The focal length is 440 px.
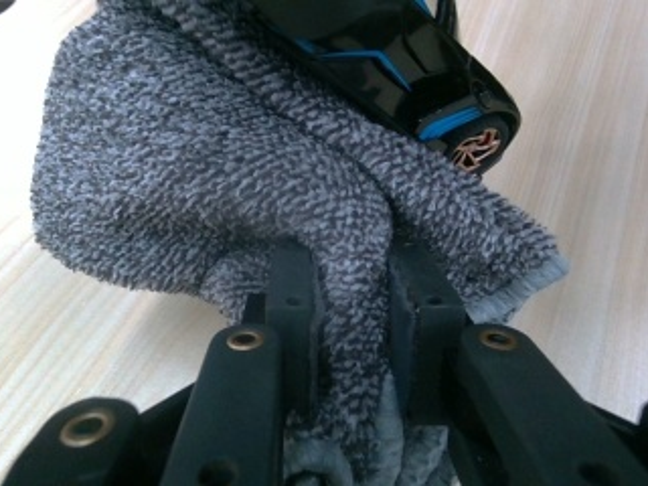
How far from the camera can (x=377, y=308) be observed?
0.089 metres

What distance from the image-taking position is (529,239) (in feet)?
0.309

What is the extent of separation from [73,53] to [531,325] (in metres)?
0.187

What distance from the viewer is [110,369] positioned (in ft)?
0.568

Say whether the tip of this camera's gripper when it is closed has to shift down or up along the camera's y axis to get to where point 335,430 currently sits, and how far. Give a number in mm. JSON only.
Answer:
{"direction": "down", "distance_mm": 27}

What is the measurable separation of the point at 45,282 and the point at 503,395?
0.197 metres

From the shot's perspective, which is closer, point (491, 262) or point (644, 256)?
point (491, 262)

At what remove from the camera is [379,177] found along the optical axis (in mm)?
94

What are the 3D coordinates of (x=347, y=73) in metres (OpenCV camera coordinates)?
(0.005, -0.039, 0.101)

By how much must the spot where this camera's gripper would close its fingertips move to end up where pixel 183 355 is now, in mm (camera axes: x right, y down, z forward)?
(-62, 39, 63)

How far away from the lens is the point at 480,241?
94 millimetres

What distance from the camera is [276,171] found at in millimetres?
90

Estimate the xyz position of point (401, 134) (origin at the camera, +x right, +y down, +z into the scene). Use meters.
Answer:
(0.016, -0.023, 0.095)

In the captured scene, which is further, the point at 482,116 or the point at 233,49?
the point at 482,116

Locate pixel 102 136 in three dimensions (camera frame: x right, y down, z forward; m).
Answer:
(-0.049, -0.024, 0.095)

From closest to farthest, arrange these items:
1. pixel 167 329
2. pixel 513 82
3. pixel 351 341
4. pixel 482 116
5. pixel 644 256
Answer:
pixel 351 341 → pixel 482 116 → pixel 167 329 → pixel 644 256 → pixel 513 82

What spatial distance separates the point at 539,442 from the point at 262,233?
0.065 metres

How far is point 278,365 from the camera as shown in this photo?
2.51 inches

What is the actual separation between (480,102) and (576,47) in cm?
20.9

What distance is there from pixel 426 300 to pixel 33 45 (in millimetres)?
297

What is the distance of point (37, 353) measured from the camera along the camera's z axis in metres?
0.175

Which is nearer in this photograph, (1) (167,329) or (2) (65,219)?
(2) (65,219)

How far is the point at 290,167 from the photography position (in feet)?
0.295

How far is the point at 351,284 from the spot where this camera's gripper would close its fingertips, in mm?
26

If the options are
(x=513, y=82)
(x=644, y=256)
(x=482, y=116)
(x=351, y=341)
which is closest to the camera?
(x=351, y=341)

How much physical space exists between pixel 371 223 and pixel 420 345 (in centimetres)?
2.7

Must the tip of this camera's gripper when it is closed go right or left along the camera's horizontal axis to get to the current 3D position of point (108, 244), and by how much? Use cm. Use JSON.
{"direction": "left", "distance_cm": 5.6}
